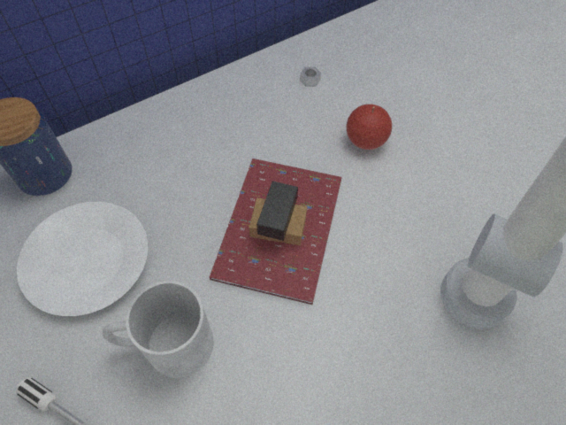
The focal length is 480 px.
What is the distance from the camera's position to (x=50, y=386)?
1.875 feet

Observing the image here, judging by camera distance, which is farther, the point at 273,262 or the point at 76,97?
the point at 76,97

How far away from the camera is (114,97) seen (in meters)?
0.84

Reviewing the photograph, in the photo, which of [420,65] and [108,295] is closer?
[108,295]

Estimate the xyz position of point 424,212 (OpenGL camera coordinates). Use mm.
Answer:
(210, 1, -709)

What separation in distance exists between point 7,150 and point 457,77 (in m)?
0.73

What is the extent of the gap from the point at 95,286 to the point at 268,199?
0.26 metres

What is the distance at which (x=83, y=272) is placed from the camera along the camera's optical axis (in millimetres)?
646

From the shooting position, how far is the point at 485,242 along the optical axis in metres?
0.51

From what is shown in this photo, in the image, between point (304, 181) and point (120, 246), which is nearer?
point (120, 246)

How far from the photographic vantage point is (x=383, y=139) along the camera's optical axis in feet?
2.40

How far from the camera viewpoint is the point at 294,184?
2.363 feet

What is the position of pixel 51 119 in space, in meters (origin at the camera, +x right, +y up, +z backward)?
(-0.387, 0.156, -0.799)

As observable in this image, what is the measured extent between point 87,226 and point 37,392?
0.23 m

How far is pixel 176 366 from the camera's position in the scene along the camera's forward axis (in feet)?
1.75

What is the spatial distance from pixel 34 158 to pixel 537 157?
756 millimetres

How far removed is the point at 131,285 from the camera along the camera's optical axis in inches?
24.49
